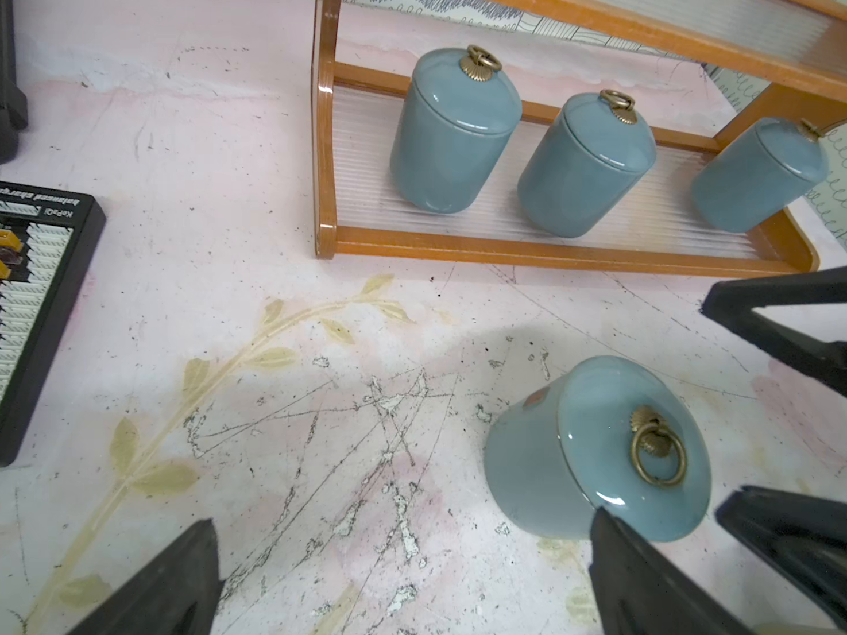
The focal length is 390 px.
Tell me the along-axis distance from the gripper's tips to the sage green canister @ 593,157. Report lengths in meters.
0.219 m
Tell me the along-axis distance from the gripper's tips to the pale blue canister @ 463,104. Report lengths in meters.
0.201 m
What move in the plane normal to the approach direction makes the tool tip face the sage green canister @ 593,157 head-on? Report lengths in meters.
Right by 0.126 m, then up by 0.064 m
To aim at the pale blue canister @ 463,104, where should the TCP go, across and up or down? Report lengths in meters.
Right by 0.033 m, then up by 0.093 m
